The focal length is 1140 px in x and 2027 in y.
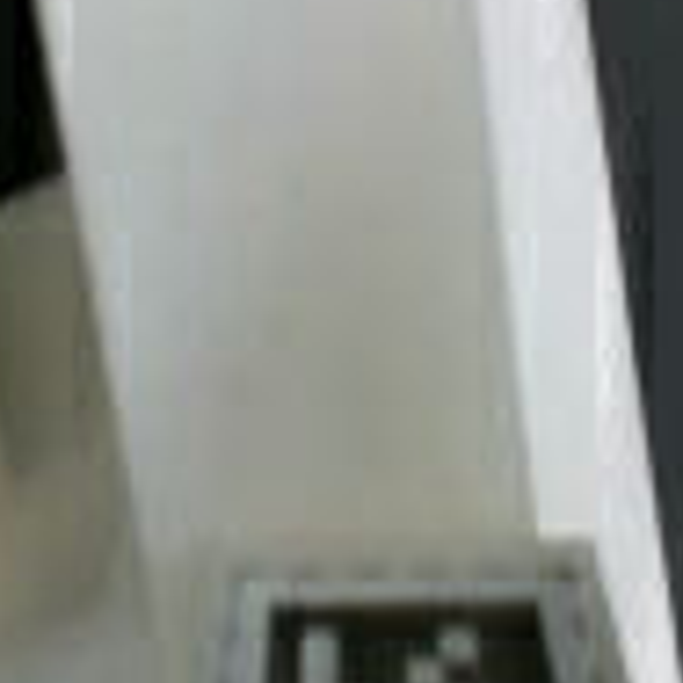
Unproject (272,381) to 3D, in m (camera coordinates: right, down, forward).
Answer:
(-0.005, 0.002, 0.087)

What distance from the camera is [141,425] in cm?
8.7

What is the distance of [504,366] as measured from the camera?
0.088 metres

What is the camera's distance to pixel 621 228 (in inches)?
7.64

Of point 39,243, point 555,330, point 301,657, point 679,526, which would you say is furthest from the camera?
point 679,526

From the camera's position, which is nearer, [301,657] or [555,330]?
[301,657]

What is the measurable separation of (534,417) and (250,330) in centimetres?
8.5

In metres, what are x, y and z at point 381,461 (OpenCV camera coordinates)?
(0.003, 0.005, 0.089)

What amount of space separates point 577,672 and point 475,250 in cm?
2.0

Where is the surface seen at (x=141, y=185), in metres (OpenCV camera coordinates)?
(-0.015, -0.006, 0.084)

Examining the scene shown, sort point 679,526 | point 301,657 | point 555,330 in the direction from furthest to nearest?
point 679,526 > point 555,330 > point 301,657

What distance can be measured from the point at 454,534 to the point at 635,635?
0.295 ft

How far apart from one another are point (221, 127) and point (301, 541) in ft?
0.064

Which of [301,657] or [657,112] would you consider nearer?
[301,657]

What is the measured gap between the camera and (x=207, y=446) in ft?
0.288

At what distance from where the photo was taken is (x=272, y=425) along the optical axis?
8.8 centimetres

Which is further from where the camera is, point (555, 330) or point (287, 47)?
point (555, 330)

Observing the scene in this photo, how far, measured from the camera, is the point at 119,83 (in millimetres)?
82

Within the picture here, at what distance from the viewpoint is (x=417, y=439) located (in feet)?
0.292

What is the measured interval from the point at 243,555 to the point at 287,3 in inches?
0.94

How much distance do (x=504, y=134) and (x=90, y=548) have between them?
0.251 ft

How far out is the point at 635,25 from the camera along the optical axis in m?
0.188

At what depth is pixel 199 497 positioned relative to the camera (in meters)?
0.089
